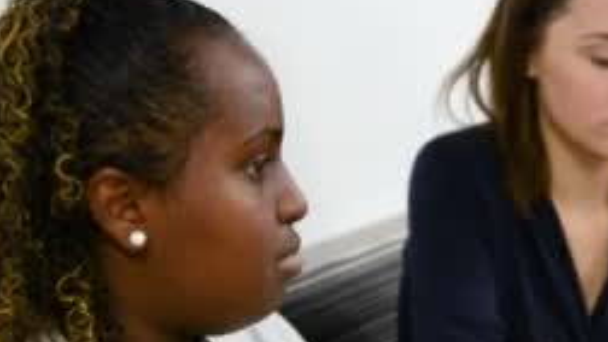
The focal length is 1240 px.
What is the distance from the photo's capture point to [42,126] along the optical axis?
88 centimetres

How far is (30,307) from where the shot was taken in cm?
90

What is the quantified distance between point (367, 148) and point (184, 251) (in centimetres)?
98

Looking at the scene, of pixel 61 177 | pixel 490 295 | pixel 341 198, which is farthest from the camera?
pixel 341 198

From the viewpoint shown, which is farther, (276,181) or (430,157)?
(430,157)

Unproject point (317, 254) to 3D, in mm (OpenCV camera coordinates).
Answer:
(18, 111, 1650)

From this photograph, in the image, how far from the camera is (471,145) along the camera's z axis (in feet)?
4.63

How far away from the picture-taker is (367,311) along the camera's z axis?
159cm

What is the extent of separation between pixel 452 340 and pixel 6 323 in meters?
0.55

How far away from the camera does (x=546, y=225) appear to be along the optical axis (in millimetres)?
1395

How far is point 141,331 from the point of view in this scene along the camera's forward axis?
0.96 metres

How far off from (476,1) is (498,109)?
0.67 m

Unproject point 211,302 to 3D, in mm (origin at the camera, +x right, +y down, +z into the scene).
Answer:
(-68, 97, 911)

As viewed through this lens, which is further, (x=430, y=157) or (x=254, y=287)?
(x=430, y=157)

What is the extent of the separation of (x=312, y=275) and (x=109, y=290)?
62 cm

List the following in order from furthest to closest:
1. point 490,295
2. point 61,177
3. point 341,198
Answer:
1. point 341,198
2. point 490,295
3. point 61,177

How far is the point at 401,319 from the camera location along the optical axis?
145cm

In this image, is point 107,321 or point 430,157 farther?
point 430,157

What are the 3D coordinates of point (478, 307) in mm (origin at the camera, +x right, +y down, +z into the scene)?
(186, 145, 1300)

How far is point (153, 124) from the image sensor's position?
876mm

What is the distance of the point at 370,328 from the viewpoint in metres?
1.59

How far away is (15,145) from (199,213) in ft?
0.44

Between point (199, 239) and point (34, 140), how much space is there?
132 mm
